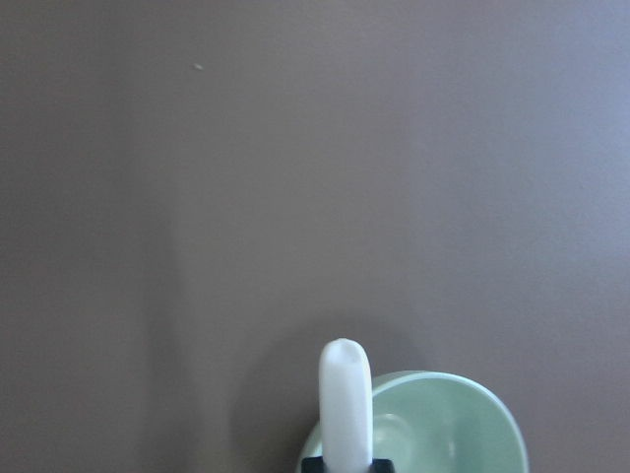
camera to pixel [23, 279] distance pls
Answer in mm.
236 millimetres.
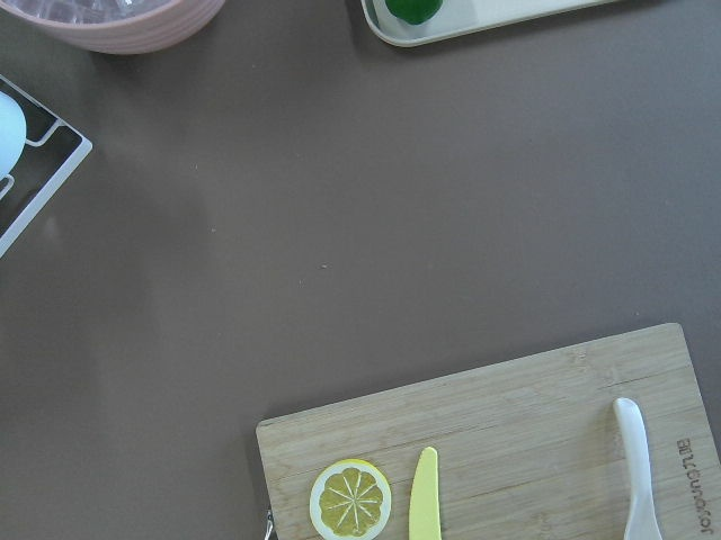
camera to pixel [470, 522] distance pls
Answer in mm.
377 millimetres.
